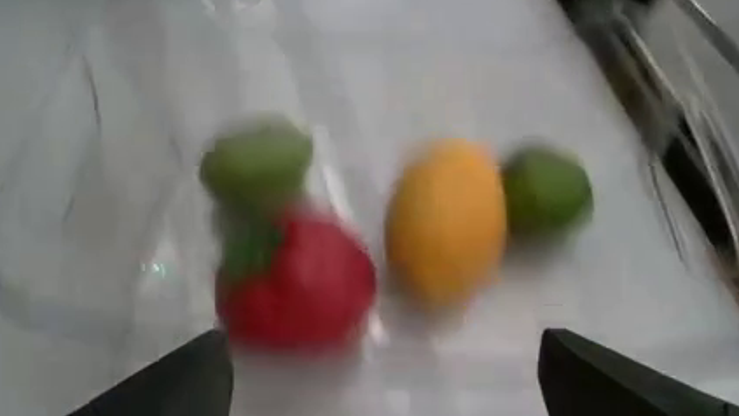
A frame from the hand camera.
What's the approach-axis offset to the dark red pepper from the fingertips, in cm? 11.0
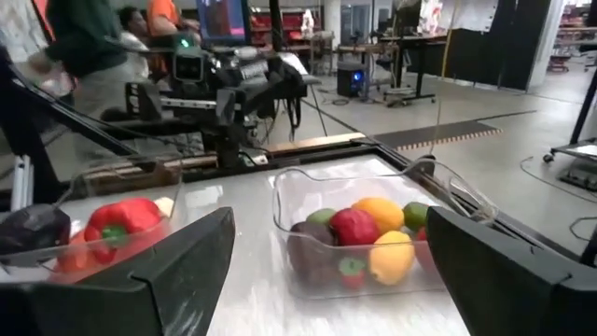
What's the approach-axis offset to the red pepper located at <123, 218> from the fingertips, in cm? 19.8
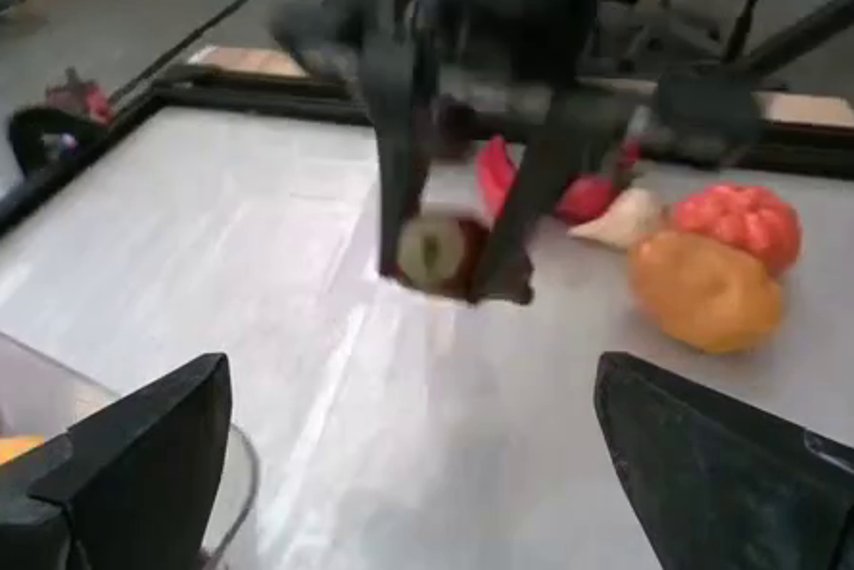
What's the approach-axis offset to the red tomato located at <737, 213> from the fingertips, in cm? 30.9
